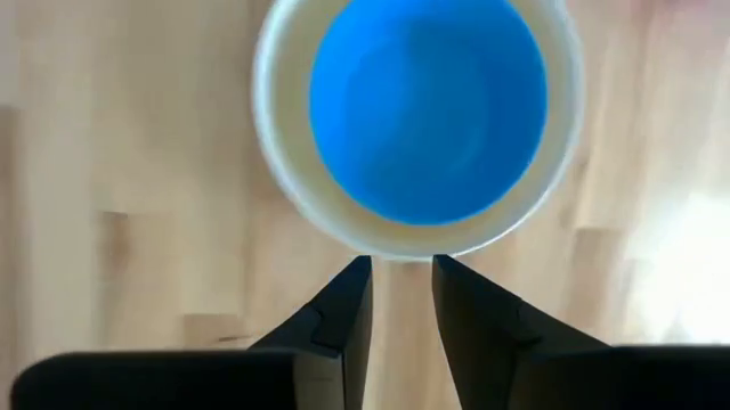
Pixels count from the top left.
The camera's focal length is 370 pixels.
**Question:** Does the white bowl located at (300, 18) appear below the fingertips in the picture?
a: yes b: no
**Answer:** b

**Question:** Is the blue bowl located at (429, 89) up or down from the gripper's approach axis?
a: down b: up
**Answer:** b

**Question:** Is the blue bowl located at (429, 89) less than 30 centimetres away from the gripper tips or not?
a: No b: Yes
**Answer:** b

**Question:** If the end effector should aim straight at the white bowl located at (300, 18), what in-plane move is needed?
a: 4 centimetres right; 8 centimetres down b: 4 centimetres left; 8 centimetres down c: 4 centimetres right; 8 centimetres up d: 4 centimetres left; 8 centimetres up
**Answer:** d

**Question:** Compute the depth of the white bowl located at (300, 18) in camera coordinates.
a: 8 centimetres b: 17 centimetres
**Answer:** b

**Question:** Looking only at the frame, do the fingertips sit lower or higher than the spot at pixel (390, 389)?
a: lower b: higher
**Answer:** b

